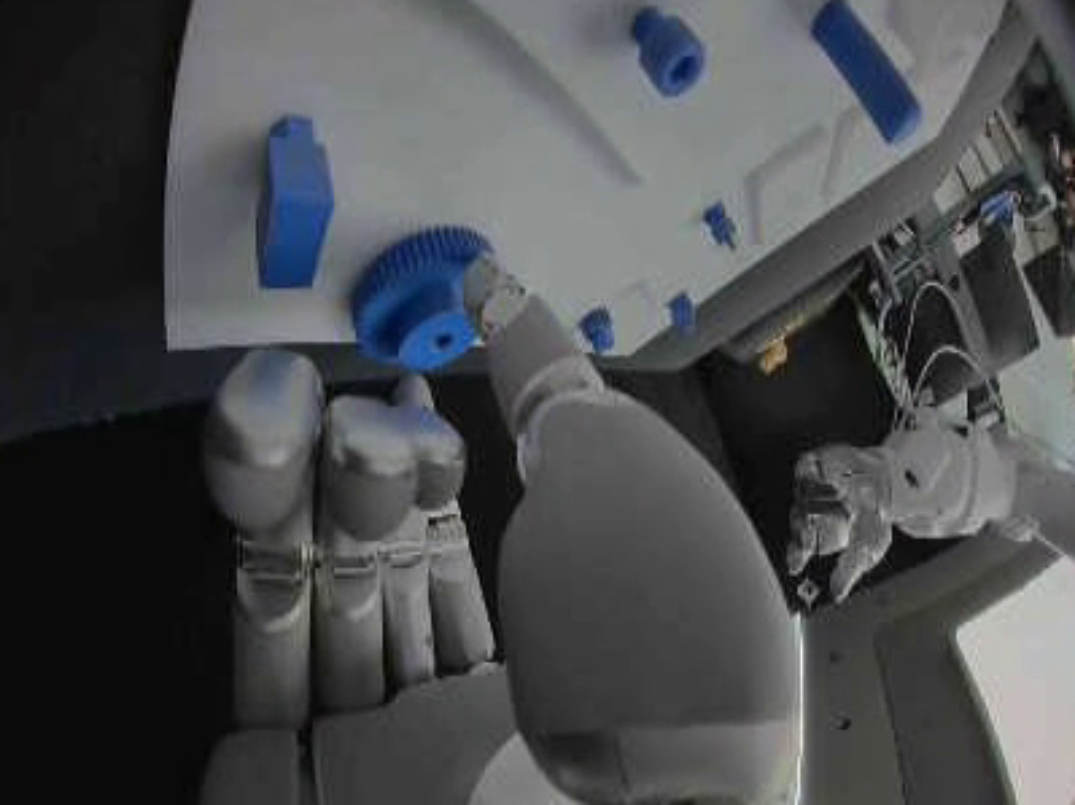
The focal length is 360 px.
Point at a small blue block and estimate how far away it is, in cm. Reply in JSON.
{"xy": [292, 200], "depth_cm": 5.2}
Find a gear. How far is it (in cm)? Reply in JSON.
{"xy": [421, 297], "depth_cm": 11.7}
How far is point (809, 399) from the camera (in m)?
2.064
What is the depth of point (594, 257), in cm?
16.9
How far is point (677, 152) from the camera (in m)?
0.110
